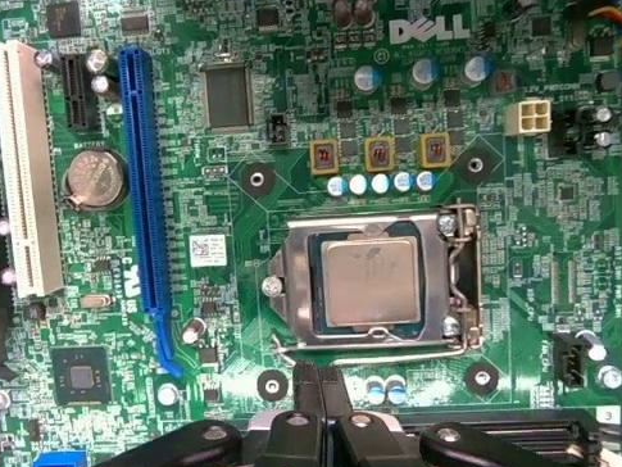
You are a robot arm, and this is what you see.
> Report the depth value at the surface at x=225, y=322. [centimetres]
18.5 cm
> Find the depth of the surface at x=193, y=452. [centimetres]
10.1 cm
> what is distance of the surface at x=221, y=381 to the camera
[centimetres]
18.7 cm
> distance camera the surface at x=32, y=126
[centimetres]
17.1 cm
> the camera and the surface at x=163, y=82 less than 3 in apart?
No
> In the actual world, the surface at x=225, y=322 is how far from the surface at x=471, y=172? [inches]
4.0 in
